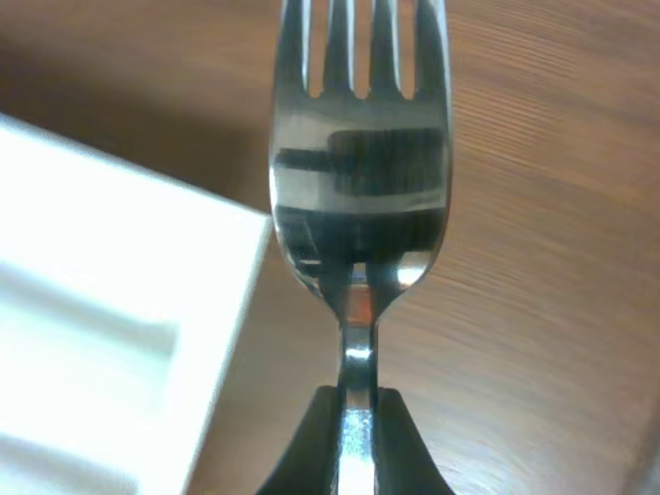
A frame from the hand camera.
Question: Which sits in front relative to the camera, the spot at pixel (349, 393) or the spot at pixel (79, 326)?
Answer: the spot at pixel (349, 393)

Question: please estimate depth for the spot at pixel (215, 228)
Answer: 21.1 cm

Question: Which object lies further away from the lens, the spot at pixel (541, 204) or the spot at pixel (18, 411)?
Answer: the spot at pixel (18, 411)

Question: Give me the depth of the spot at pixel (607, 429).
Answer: 24.2 cm

